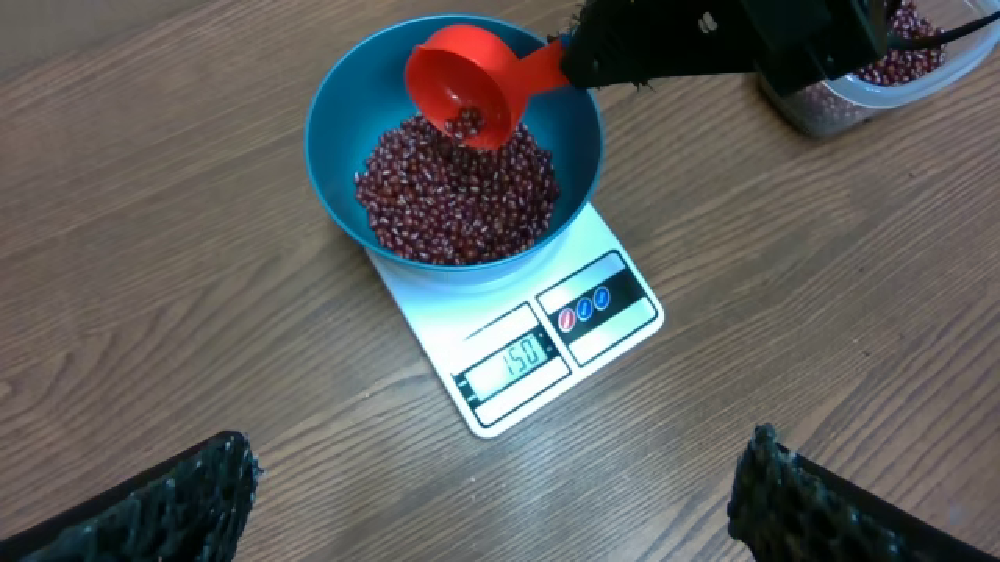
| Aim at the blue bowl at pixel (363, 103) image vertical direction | Up |
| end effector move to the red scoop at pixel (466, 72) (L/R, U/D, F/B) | Left 1.8 cm, up 5.5 cm and forward 19.8 cm |
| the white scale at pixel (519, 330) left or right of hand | Right |
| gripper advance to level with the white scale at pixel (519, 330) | 21.5 cm |
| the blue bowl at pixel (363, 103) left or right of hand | Left |
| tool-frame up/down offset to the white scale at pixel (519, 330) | Down 10.3 cm |
